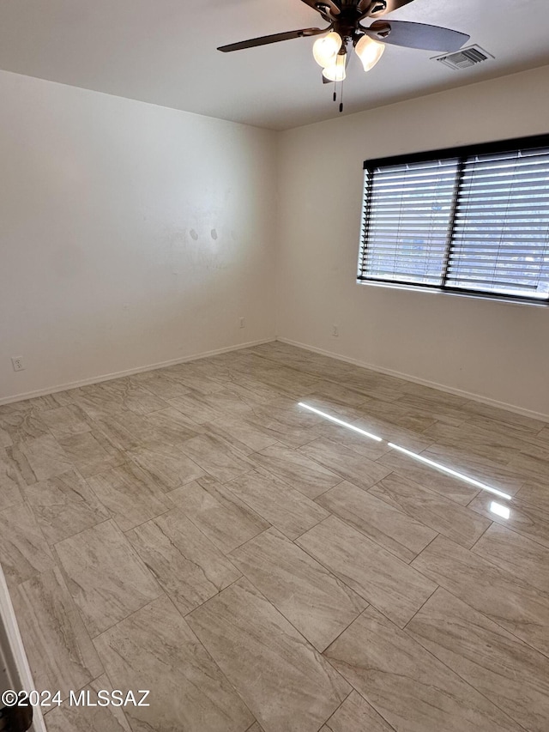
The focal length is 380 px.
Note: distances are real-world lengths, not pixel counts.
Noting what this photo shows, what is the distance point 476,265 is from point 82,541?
336 cm

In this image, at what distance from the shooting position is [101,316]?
3553 millimetres

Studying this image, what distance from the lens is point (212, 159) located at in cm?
393

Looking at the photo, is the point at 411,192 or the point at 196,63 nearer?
the point at 196,63

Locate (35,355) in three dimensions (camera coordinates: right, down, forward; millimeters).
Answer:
(-2061, -89, 3266)

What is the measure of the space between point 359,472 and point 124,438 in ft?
5.34

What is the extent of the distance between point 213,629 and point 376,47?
2.55m

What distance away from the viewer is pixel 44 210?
305 centimetres

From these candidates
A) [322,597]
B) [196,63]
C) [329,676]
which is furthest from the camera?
[196,63]

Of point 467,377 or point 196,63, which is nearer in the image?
point 196,63

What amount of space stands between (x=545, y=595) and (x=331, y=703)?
1.00 meters

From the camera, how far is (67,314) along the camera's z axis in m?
3.35

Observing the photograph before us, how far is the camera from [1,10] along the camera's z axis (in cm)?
191

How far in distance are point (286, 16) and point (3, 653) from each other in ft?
8.92

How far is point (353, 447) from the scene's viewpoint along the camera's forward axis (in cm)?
259

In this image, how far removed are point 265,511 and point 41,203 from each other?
2939mm

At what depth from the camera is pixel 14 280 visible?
9.93 feet

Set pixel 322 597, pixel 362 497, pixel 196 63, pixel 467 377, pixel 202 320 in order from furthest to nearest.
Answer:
pixel 202 320
pixel 467 377
pixel 196 63
pixel 362 497
pixel 322 597

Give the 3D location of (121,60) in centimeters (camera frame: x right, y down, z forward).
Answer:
(-100, -199, 247)

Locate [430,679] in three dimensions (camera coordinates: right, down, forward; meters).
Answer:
(0.51, 1.03, 1.24)

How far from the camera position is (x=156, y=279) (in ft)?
12.6

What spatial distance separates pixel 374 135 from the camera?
3523 mm

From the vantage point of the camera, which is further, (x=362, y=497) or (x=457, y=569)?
(x=362, y=497)
